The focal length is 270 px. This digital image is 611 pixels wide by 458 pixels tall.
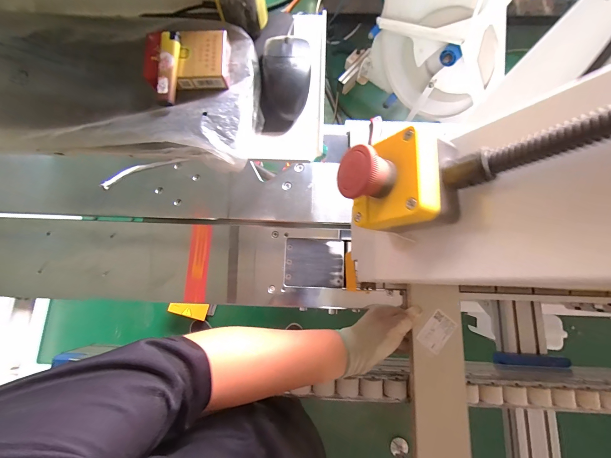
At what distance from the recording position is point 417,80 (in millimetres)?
1279

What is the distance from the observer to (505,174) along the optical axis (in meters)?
0.179

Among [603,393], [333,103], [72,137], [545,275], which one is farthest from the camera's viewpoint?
[333,103]

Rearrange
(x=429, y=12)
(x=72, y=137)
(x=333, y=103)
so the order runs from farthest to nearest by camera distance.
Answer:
1. (x=333, y=103)
2. (x=429, y=12)
3. (x=72, y=137)

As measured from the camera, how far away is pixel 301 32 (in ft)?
1.199

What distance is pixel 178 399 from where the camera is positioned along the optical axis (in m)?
0.256

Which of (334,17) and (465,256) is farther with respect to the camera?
(334,17)

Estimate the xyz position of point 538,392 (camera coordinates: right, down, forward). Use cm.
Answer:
(37.1, 26.1, 43.0)

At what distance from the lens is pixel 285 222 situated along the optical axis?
0.469m

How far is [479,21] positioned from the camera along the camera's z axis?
0.913 m

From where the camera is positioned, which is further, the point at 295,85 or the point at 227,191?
the point at 227,191

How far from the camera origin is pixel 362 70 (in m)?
1.431

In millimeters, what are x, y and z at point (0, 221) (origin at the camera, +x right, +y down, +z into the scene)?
(-487, -12, 431)

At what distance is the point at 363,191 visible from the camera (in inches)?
7.40

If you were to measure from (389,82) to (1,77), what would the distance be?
1452mm

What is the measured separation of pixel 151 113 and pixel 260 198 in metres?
0.208

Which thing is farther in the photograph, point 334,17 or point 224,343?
point 334,17

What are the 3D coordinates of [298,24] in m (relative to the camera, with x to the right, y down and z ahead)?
(-0.010, -0.281, 0.369)

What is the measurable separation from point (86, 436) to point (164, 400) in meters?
0.070

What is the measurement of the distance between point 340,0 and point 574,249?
6.103 feet

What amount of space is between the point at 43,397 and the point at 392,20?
1.480 m

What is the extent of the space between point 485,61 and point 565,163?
3.811 feet

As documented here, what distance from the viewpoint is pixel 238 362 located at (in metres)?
0.313
